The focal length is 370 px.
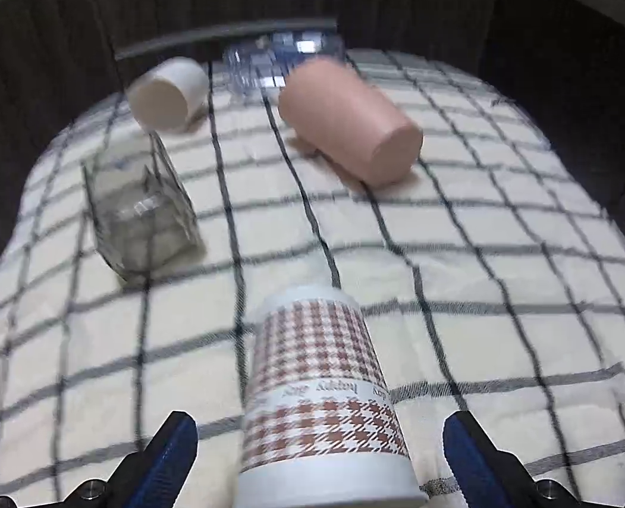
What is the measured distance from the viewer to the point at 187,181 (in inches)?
11.43

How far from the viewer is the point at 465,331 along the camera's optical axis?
19.8cm

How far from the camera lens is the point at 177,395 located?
174 mm

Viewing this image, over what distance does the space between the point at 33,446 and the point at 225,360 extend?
0.451 feet

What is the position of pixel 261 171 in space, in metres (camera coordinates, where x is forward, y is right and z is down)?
(0.295, -0.041, -0.069)

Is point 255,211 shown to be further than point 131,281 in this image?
Yes

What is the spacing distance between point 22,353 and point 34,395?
3.7cm

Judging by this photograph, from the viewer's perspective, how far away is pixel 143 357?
18.8 cm

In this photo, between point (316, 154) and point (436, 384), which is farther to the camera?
point (316, 154)

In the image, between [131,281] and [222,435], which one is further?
[131,281]

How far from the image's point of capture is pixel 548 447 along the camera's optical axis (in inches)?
5.87

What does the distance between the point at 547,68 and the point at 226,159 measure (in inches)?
28.85

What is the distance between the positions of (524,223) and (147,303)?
11.22 inches

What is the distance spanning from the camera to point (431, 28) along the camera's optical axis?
82.8 cm

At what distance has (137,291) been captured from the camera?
21.8 centimetres

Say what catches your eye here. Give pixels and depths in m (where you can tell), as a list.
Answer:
- white cup (169, 93): 0.305 m
- checked cloth (531, 284): 0.221 m
- pink cup (351, 120): 0.254 m
- smoky square glass (140, 218)
- clear printed glass (282, 60)

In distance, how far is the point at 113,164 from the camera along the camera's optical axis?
0.710ft

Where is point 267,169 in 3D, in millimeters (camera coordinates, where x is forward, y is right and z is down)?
(296, -37, -71)
